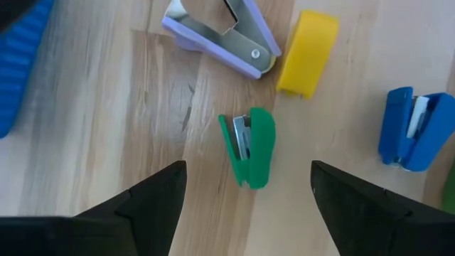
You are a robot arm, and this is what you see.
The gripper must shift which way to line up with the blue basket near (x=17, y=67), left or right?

left

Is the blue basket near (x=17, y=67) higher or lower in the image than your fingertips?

higher

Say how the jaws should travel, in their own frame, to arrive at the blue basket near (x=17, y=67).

left 4.6 inches, up 1.8 inches and forward 0.8 inches

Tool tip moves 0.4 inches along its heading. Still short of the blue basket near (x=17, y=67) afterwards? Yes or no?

yes

